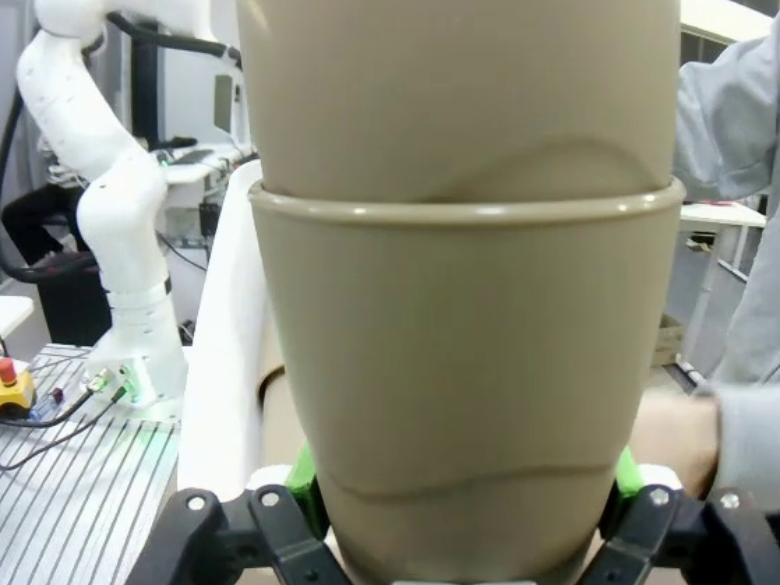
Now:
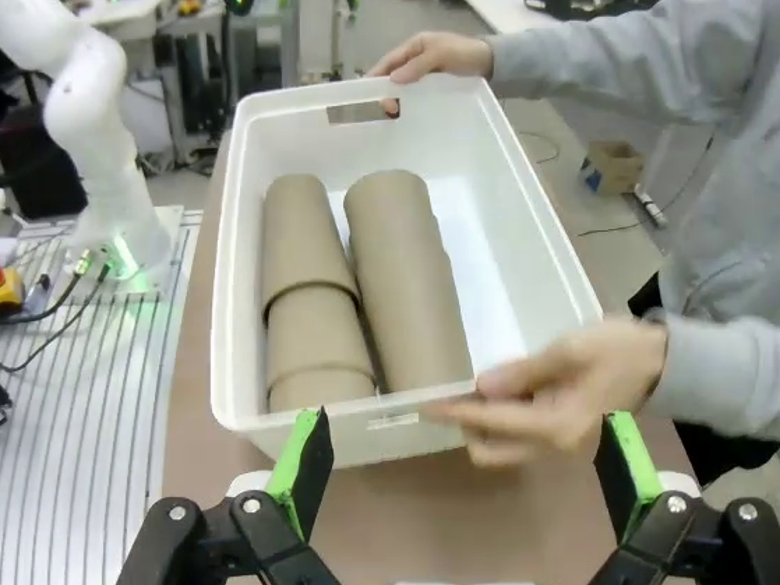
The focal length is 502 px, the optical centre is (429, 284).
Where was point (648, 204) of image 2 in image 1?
[690, 372]
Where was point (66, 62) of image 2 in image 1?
[107, 167]
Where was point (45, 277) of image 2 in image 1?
[59, 391]
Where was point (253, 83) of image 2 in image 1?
hidden
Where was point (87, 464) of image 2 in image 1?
[63, 574]
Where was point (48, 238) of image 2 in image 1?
[69, 357]
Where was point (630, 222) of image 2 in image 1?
[674, 391]
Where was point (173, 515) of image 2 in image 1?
on the gripper
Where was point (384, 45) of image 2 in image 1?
hidden
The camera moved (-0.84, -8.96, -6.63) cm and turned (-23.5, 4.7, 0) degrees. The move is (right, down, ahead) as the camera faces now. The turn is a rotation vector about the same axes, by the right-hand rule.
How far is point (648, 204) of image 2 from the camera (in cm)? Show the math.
Match in image 1: (690, 372)
Lens distortion: too large to triangulate
Depth ≈ 246.9 cm
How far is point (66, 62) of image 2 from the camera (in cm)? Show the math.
Match in image 1: (107, 167)
Lens distortion: too large to triangulate
Depth ≈ 53.5 cm
